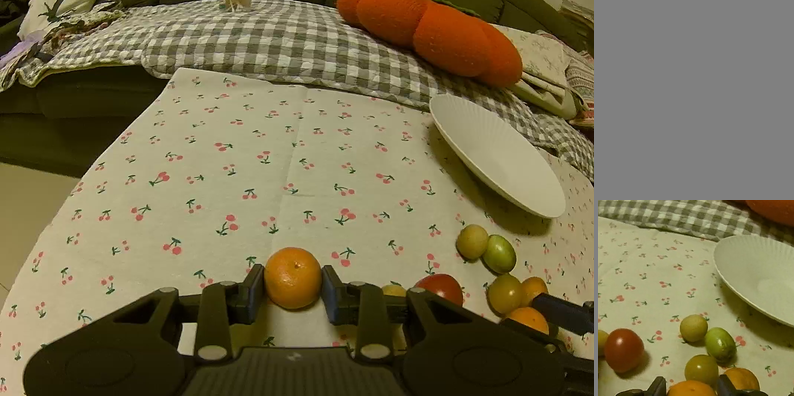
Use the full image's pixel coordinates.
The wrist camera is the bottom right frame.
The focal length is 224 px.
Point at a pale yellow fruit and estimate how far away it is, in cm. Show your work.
Position in the image: (693, 327)
Edges: (679, 328), (707, 328)
Apparent size = 707 - 679 = 28 px
Actual size ≈ 2.7 cm
Distance from the camera = focal length × actual size / apparent size = 224 × 2.7 / 28 = 21.6 cm
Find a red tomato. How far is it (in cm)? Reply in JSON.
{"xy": [623, 349], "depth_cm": 17.8}
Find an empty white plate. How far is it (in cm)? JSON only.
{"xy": [783, 288], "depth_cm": 31.0}
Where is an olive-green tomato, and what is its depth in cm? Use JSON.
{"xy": [701, 369], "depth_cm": 16.4}
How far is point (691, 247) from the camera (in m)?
0.373
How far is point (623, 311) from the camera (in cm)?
24.4
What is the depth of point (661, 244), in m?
0.368
